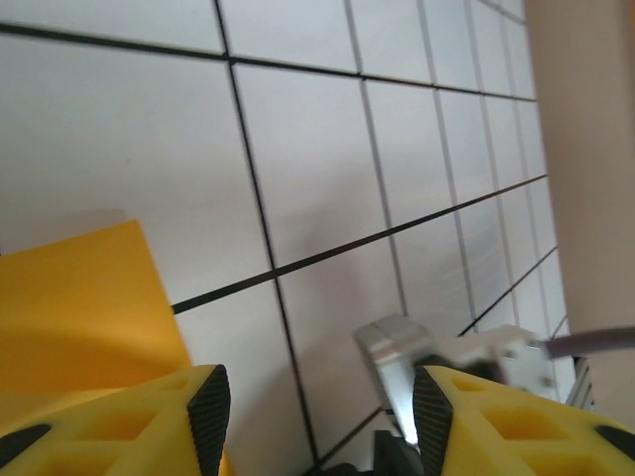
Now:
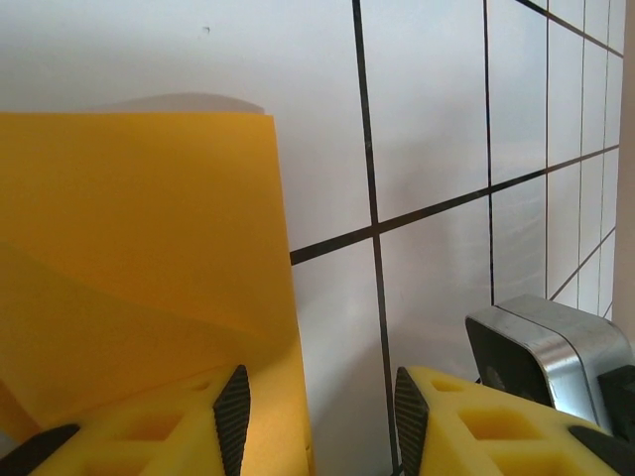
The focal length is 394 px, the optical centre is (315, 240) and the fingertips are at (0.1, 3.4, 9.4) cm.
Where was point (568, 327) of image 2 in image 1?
[400, 333]
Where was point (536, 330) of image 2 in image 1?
[379, 338]
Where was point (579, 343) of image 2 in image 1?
[404, 343]
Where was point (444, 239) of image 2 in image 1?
[347, 274]
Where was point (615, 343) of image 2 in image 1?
[424, 341]
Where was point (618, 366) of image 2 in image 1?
[424, 355]
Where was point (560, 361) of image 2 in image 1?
[386, 356]
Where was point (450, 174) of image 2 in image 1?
[349, 225]
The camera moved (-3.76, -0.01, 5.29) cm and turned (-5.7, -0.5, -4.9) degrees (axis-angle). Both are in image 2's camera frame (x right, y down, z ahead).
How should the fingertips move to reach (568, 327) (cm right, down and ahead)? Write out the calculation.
In image 1: (400, 333)
Lens distortion: small
With the camera's turn undone = (400, 333) rotated by (5.7, 0.5, 4.9) degrees = (395, 300)
Disparity in x = 395 - 568 = -173 px
Pixels from centre = 395 - 315 = 80 px
Depth = (focal length · move right - pixels from centre · move ahead) / disparity = (394 · (-3.76) - 80 · 5.29) / (-173) = (-1481.44 - 423.2) / (-173) = -1904.64 / (-173) = 11.0 cm
Right of the camera = (x - centre x) · depth / focal length = (568 - 315) · 11.0 / 394 = 7.1 cm
Down from the camera = (y - centre y) · depth / focal length = (327 - 240) · 11.0 / 394 = 2.4 cm
Offset = (right, down, depth) - fingertips = (7.1, 2.4, 11.0) - (0.1, 3.4, 9.4) = (7.0, -1.0, 1.6) cm
Between the fingers? no
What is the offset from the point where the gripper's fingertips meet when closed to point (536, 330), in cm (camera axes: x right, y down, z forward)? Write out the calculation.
In image 1: (379, 338)
Lens distortion: small
With the camera's turn undone = (379, 338) rotated by (5.7, 0.5, 4.9) degrees = (374, 303)
Disparity in x = 374 - 536 = -162 px
Pixels from centre = 374 - 315 = 59 px
Depth = (focal length · move right - pixels from centre · move ahead) / disparity = (394 · (-3.76) - 59 · 5.29) / (-162) = (-1481.44 - 312.11) / (-162) = -1793.55 / (-162) = 11.1 cm
Right of the camera = (x - centre x) · depth / focal length = (536 - 315) · 11.1 / 394 = 6.2 cm
Down from the camera = (y - centre y) · depth / focal length = (330 - 240) · 11.1 / 394 = 2.5 cm
Offset = (right, down, depth) - fingertips = (6.2, 2.5, 11.1) - (0.1, 3.4, 9.4) = (6.1, -0.9, 1.7) cm
Between the fingers? no
